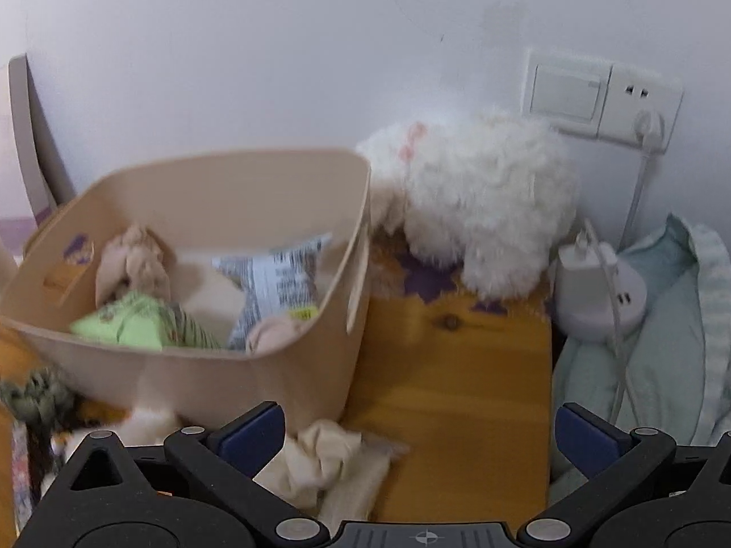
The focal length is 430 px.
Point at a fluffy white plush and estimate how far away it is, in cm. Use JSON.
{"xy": [475, 210], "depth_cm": 31.8}
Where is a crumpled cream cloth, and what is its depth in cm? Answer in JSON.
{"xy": [327, 455], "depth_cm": 22.2}
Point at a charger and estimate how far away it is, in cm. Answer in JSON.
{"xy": [594, 296], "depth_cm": 36.9}
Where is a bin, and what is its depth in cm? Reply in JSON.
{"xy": [293, 381], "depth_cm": 21.6}
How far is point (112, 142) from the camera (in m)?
0.52
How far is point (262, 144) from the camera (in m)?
0.50
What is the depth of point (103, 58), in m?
0.41
